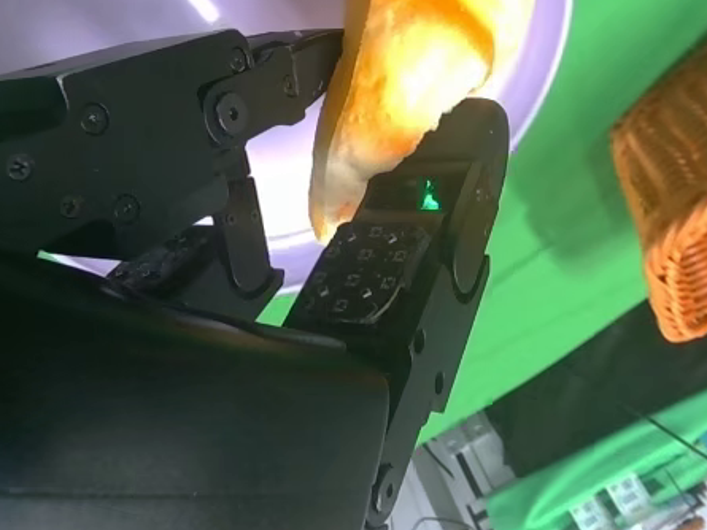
What's the z-distance of the point at (696, 84) from the camera in mm? Return JSON.
Answer:
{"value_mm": 282}
What's the z-distance of the point at (151, 503) from the camera in mm? Return JSON.
Answer:
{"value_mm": 75}
What's the z-distance of the point at (18, 49) from the camera in mm? Return JSON.
Answer:
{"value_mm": 169}
What's the z-distance of the point at (625, 57) from the camera in mm? Return JSON.
Answer:
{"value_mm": 271}
